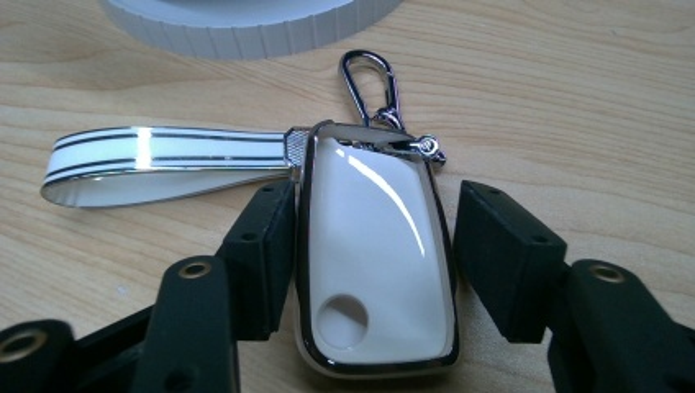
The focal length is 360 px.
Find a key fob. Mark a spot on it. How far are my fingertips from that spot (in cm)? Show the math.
Where the fingertips would meet: at (375, 217), depth ≈ 11.2 cm
Key fob: at (377, 331), depth ≈ 8.4 cm
Forward = object depth - fingertip depth = 8.4 - 11.2 = -2.8 cm
Right of the fingertips ≈ -0.2 cm
Down from the fingertips ≈ 2.5 cm
Total distance = √(forward² + right² + down²) = √((-2.8)² + (-0.2)² + 2.5²) = 3.8 cm
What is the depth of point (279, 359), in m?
0.10
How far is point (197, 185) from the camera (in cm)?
11.4
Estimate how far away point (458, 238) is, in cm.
9.4
